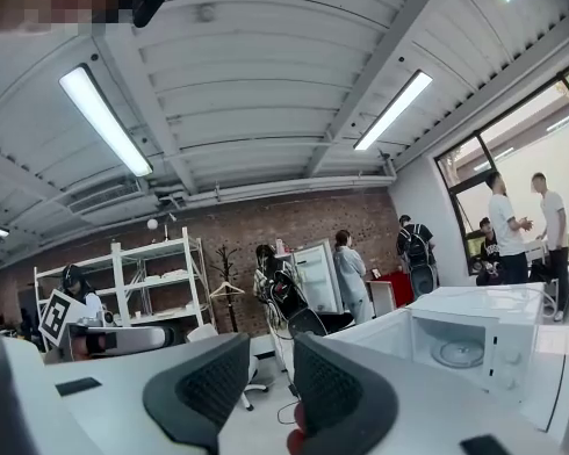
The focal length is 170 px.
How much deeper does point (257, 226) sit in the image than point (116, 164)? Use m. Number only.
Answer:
1.22
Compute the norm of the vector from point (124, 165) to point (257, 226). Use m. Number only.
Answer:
2.12
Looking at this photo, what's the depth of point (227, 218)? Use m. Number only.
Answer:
2.82
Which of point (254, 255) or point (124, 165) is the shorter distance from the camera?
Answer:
point (124, 165)
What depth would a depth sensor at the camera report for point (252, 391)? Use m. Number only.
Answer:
1.50
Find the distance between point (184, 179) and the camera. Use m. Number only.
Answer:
2.25
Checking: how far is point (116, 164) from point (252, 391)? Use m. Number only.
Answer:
3.25
